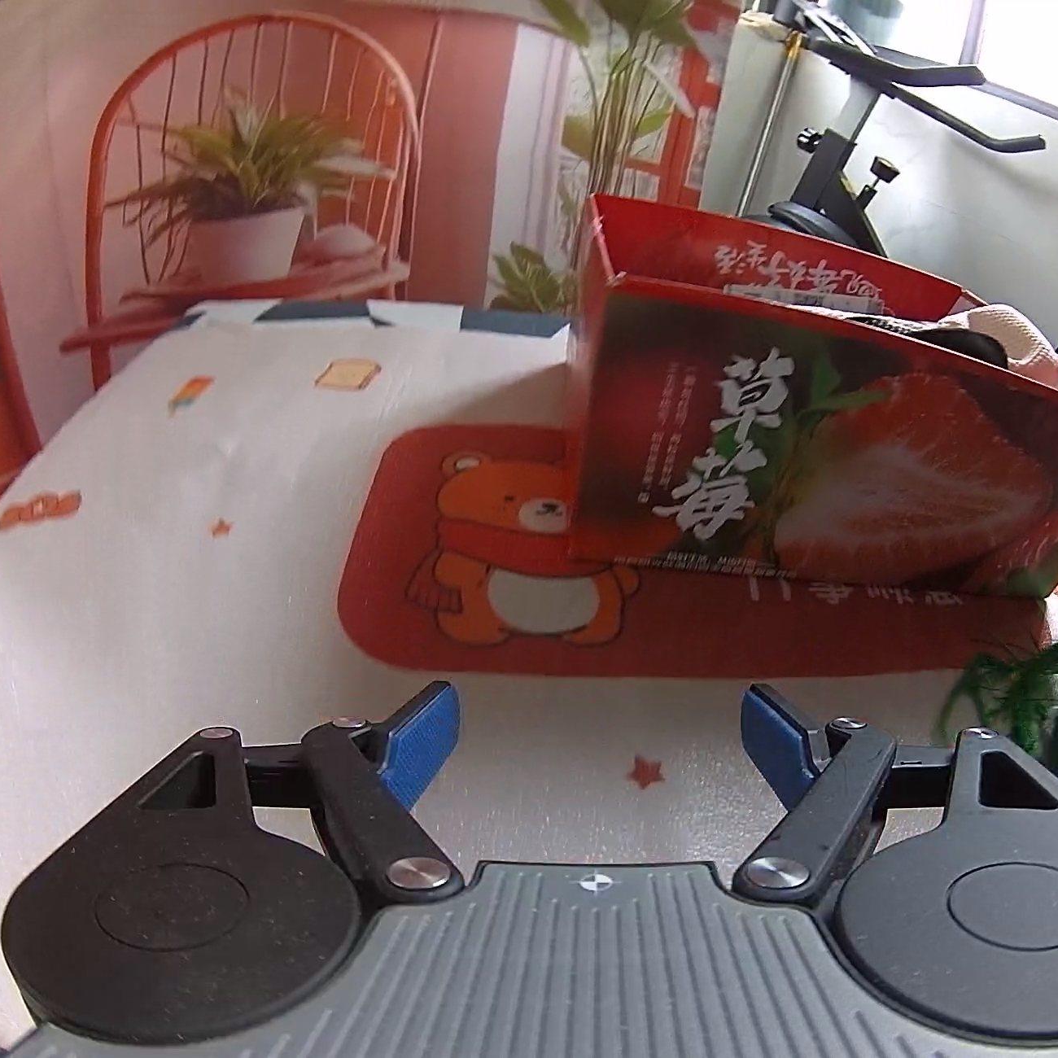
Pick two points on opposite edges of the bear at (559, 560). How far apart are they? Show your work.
True size: about 9.2 cm
Endpoints: (437, 543), (636, 572)
Size in the image = sqrt((636 - 437)^2 + (572 - 543)^2) = 201 px
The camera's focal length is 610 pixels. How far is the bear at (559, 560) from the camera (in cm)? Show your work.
Distance from the camera = focal length * true size / size in the image = 610 * 9.2 / 201 = 27.9 cm
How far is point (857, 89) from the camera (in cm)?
81.1
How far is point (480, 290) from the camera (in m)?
0.811
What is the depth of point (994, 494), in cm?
25.5
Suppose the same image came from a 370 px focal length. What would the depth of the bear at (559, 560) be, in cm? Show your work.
Distance from the camera = focal length * true size / size in the image = 370 * 9.2 / 201 = 16.9 cm
